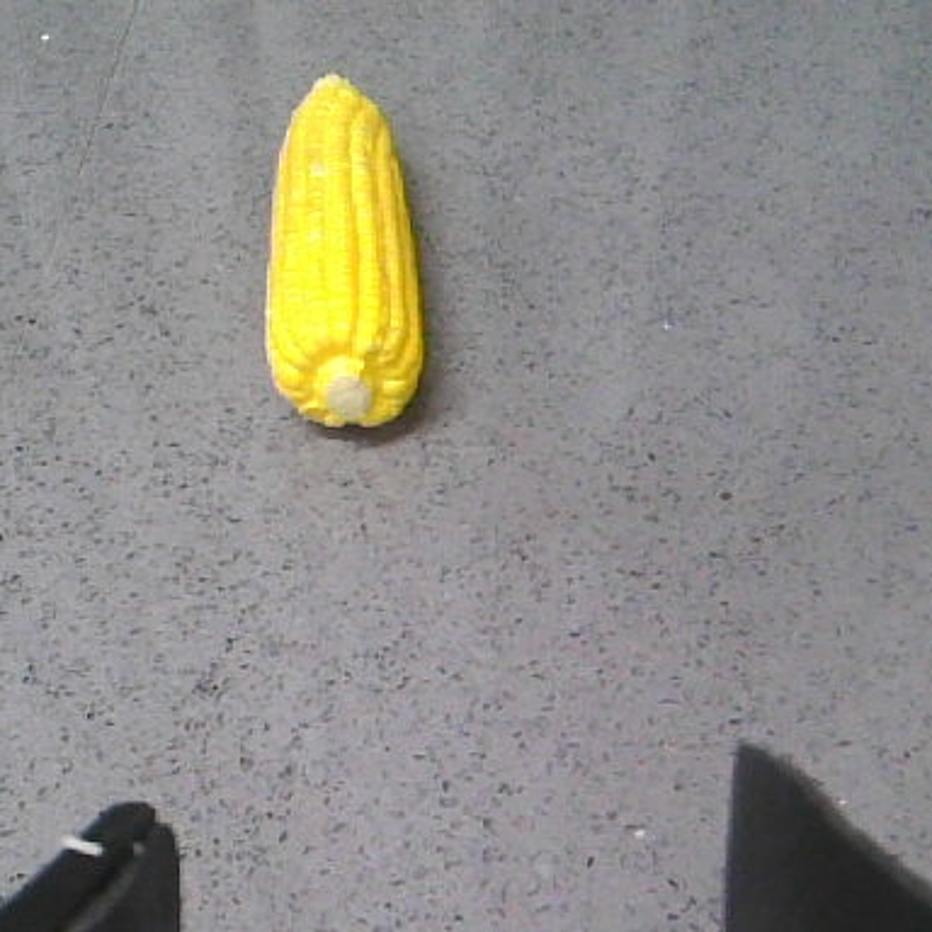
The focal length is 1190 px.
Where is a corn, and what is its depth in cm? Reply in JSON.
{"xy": [343, 251], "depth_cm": 37.8}
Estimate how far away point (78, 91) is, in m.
0.52
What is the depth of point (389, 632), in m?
0.34
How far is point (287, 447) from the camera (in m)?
0.39
